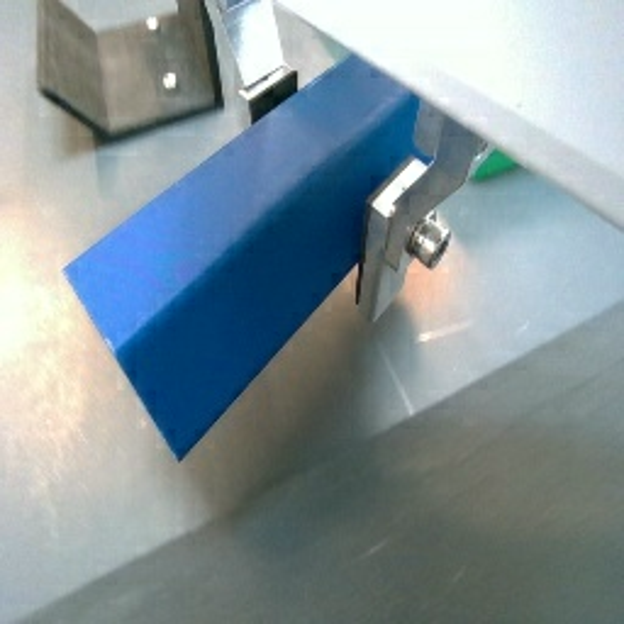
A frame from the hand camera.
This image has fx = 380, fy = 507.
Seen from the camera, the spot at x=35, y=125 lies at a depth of 26.3 centimetres.
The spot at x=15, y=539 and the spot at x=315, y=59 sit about 29.2 centimetres from each other.
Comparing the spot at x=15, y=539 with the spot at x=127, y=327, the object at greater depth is the spot at x=15, y=539.
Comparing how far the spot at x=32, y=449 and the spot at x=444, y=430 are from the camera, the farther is the spot at x=32, y=449.
